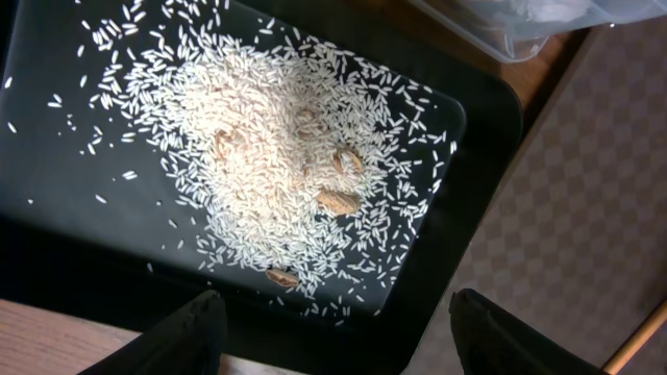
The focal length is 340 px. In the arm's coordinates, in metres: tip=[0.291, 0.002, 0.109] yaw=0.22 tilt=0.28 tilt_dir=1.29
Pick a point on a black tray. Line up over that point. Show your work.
Black tray: pixel (79, 279)
Spot straight below the gripper: (308, 205)
Offset right in the picture ≈ -0.126 m
Offset up in the picture ≈ -0.036 m
Picture right, in the arm's axes = (cos(yaw), sin(yaw)) = (cos(0.22), sin(0.22)) = (0.976, 0.218)
Picture up, in the arm's axes = (-sin(yaw), cos(yaw)) = (-0.218, 0.976)
Move = offset right × picture right + offset up × picture up = -0.126 × (0.976, 0.218) + (-0.036) × (-0.218, 0.976) = (-0.115, -0.063) m
Target = tip + move = (0.291, 0.002) + (-0.115, -0.063) = (0.176, -0.061) m
Length of the move = √((-0.115)² + (-0.063)²) = 0.131 m
Already lined up (within 0.02 m)? 0.131 ≥ 0.02, so no
